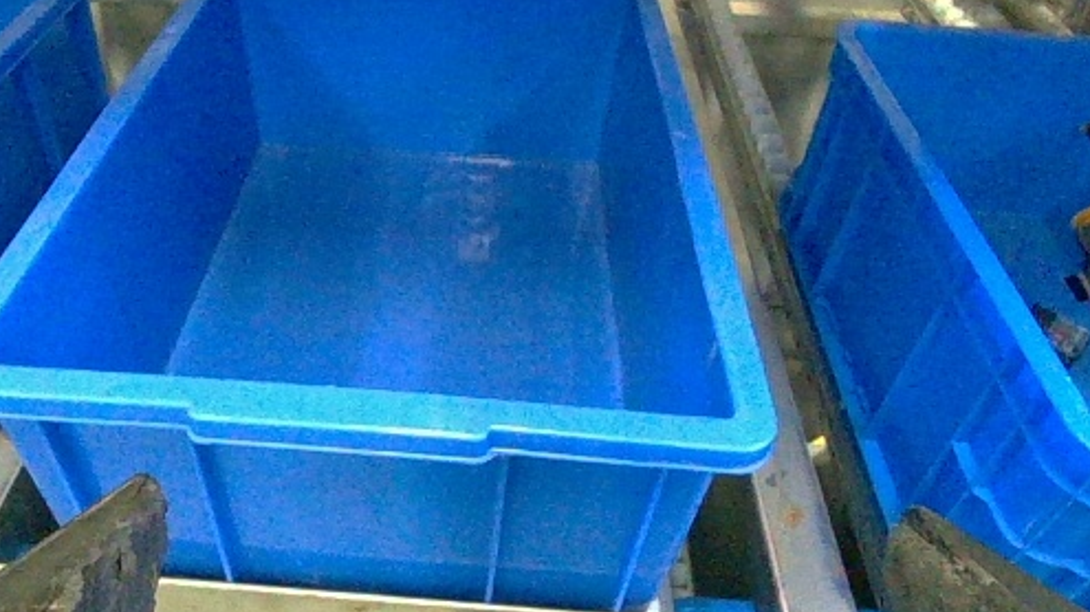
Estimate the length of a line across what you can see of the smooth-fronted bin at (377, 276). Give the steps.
True size ≈ 34.2 cm
Opposite edges: (13, 245), (742, 303)
Size in pixels = √((742 − 13)² + (303 − 245)²) = 731 px
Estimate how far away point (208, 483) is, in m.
0.402
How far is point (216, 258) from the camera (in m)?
0.686
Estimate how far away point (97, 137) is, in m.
0.492
